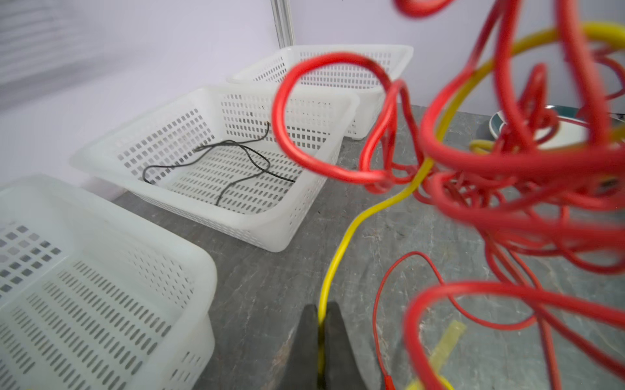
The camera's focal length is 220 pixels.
What distance is the spot at (296, 32) from the camera at? Reply in plain English.
=> Looking through the camera, the spot at (296, 32) is about 25.2 inches away.
What's nearer the camera in this picture, the spot at (152, 31) or the spot at (57, 313)? Reply in plain English.
=> Of the spot at (152, 31) and the spot at (57, 313), nearest the camera position is the spot at (57, 313).
Any idea how far the spot at (135, 257) is from the spot at (175, 302)? Reply in plain English.
=> A straight line from the spot at (135, 257) to the spot at (175, 302) would be 2.3 inches long.
